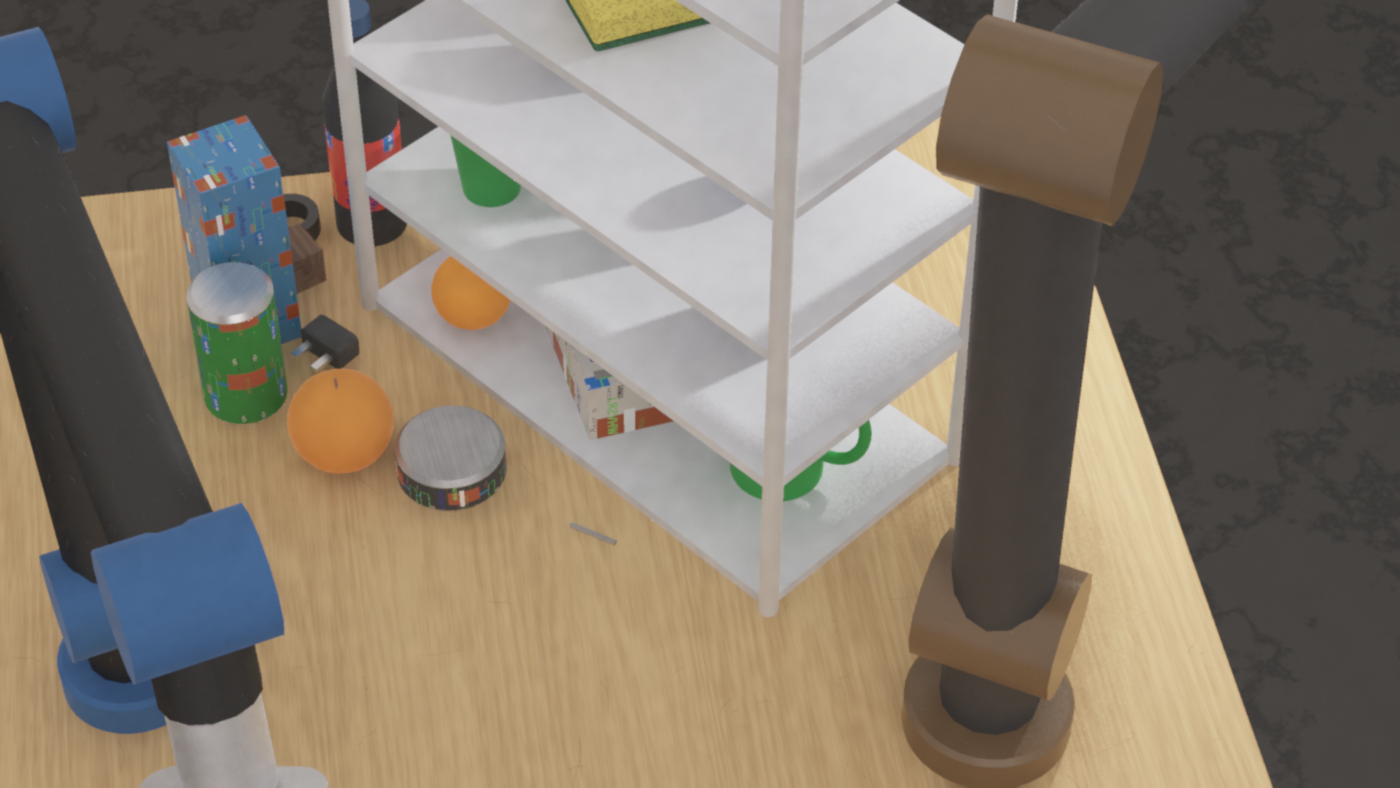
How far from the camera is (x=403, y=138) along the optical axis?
3836 mm

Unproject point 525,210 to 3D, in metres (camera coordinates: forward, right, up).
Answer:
(2.239, -0.135, 0.142)

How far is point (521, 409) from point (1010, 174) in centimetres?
77.1

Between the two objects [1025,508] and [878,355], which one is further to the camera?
[878,355]

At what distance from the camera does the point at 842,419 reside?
209.3cm

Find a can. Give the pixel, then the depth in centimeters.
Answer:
[237,343], 220.1 centimeters

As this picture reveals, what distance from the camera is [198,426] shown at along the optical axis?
2272mm

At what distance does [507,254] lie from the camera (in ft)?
7.236

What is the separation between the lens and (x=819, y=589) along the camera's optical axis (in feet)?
7.104

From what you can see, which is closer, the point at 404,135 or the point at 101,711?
the point at 101,711

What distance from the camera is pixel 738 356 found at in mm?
2135

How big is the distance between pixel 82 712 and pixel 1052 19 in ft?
7.508

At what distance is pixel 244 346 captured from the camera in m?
2.206

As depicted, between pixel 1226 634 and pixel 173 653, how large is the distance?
6.276 feet

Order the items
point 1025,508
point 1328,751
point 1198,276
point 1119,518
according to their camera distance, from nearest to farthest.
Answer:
1. point 1025,508
2. point 1119,518
3. point 1328,751
4. point 1198,276

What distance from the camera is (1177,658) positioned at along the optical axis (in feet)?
6.969

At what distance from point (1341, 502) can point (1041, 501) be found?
1676 millimetres

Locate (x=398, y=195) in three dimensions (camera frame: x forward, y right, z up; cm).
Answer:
(224.9, -23.5, 15.5)
